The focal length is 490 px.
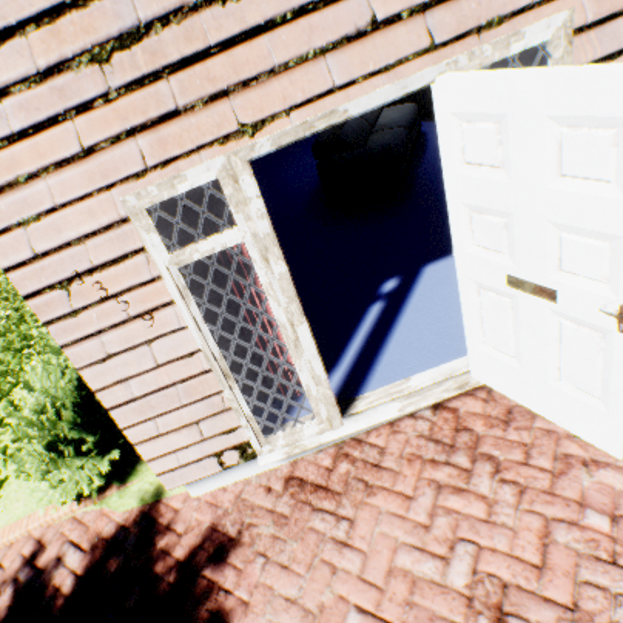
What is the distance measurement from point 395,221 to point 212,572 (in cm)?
454

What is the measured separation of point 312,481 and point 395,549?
0.85 metres

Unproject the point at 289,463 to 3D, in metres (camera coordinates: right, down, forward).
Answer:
(-0.21, 1.29, 4.10)

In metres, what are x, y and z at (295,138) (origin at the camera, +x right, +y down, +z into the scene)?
(-0.10, -0.92, 2.70)

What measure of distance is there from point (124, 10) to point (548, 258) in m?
2.41

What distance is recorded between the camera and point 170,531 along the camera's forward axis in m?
3.90

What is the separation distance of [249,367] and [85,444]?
175cm

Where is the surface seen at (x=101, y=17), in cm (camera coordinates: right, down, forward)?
(-97, -133, 221)

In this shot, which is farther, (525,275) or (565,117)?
(525,275)

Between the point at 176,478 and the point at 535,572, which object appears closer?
the point at 535,572

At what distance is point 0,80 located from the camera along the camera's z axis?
2.21 m

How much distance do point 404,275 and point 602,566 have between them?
3119mm

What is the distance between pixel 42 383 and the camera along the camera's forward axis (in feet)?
13.8

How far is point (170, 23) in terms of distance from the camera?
230 centimetres

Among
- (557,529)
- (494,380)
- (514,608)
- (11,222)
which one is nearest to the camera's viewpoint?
(11,222)

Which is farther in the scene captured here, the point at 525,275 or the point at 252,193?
the point at 525,275

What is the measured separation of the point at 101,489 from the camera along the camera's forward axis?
4.42 m

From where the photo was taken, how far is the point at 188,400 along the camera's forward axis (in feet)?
11.2

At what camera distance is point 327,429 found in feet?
12.7

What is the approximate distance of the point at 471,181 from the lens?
2914 mm

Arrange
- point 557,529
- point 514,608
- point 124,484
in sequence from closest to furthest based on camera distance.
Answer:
point 514,608
point 557,529
point 124,484

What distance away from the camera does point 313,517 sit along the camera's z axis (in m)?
3.64

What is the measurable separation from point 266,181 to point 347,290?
4.40m
